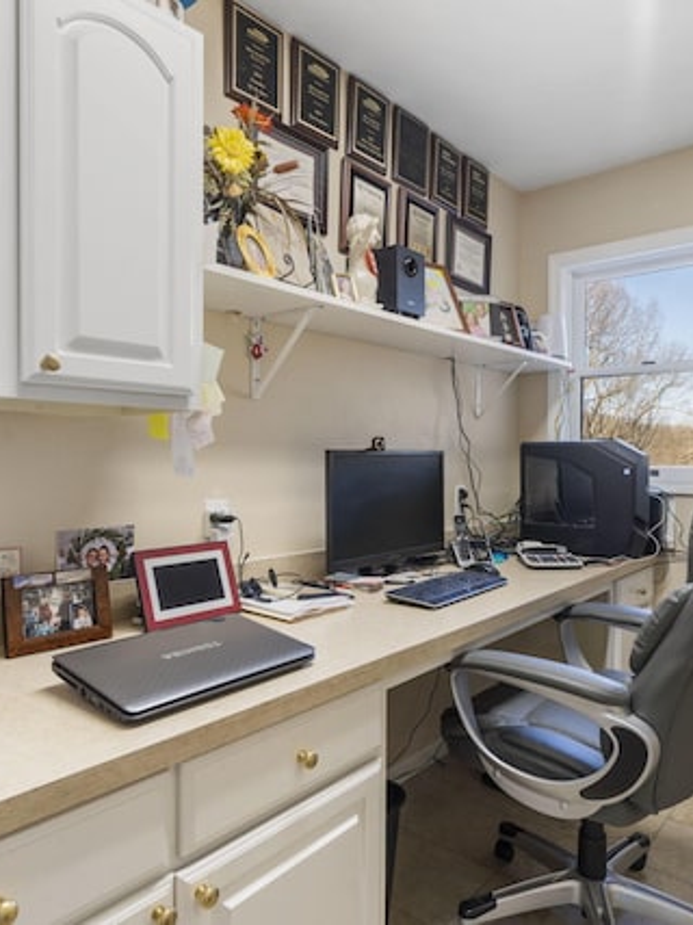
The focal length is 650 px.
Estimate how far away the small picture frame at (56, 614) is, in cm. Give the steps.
Edges: (1, 613), (112, 613)
Real size ≈ 22.2 cm
Apparent size = 112 - 1 = 111 px
Depth = focal length · real size / apparent size = 650 · 22.2 / 111 = 130.0 cm
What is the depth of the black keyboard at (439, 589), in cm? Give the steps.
Edges: (391, 602), (501, 574)
Real size ≈ 31.7 cm
Apparent size = √((501 - 391)² + (602 - 574)²) = 114 px
Depth = focal length · real size / apparent size = 650 · 31.7 / 114 = 180.7 cm
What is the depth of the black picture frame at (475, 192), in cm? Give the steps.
Edges: (477, 161), (475, 221)
Real size ≈ 26.1 cm
Apparent size = √((477 - 475)² + (221 - 161)²) = 60 px
Depth = focal length · real size / apparent size = 650 · 26.1 / 60 = 282.8 cm
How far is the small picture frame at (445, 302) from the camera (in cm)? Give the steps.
Edges: (442, 267), (442, 327)
Real size ≈ 22.2 cm
Apparent size = 327 - 267 = 60 px
Depth = focal length · real size / apparent size = 650 · 22.2 / 60 = 240.5 cm
